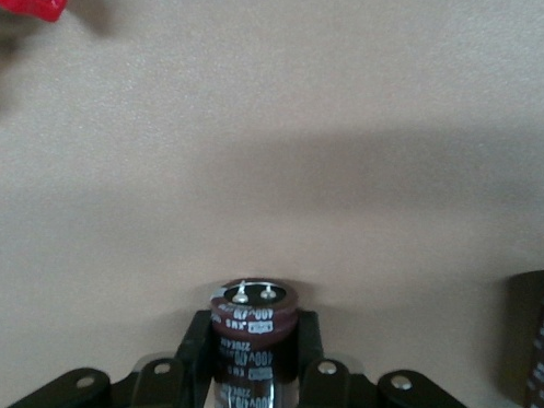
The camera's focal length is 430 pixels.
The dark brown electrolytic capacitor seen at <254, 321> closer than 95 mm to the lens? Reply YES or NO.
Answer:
NO
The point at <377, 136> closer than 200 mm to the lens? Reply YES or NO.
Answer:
YES
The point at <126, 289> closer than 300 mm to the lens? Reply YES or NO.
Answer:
YES
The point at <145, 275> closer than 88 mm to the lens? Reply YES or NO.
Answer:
NO
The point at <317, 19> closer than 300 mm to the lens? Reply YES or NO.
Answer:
YES
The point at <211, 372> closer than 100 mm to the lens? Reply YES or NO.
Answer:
NO
